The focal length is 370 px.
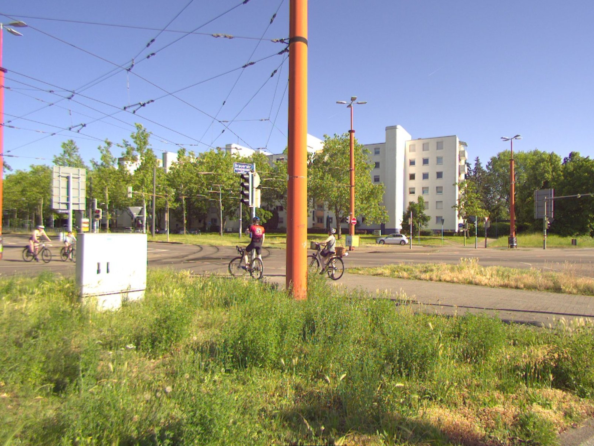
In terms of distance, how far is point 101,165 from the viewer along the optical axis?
170 ft

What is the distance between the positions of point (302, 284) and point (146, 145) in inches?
1719

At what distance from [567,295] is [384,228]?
63227 mm

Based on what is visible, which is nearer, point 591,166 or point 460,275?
point 460,275

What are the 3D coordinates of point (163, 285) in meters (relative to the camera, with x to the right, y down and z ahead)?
(-3.08, 1.40, 8.67)

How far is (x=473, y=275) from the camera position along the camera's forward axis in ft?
35.9

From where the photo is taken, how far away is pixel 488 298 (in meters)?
7.88

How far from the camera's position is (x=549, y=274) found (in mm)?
10267

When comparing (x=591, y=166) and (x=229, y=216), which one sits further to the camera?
(x=229, y=216)

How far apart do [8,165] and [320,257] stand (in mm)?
73096

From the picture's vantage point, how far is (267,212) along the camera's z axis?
7628 centimetres

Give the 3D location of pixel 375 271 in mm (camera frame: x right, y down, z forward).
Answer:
(2836, 1653, 12951)

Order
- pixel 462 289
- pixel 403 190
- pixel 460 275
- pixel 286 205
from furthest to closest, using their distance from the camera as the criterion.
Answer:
pixel 403 190 > pixel 460 275 > pixel 462 289 > pixel 286 205

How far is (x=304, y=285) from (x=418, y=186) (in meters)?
68.5

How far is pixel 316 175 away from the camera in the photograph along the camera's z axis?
5455 centimetres

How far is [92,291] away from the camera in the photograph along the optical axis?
22.1ft

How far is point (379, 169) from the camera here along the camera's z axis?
7547cm

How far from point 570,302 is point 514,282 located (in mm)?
2792

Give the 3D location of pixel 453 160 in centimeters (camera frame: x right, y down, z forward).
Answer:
(2979, -1141, 6794)

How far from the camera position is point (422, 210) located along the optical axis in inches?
2785

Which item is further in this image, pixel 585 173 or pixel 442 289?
pixel 585 173

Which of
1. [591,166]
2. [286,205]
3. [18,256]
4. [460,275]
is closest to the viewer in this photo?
[286,205]

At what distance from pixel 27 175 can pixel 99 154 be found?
22300 millimetres
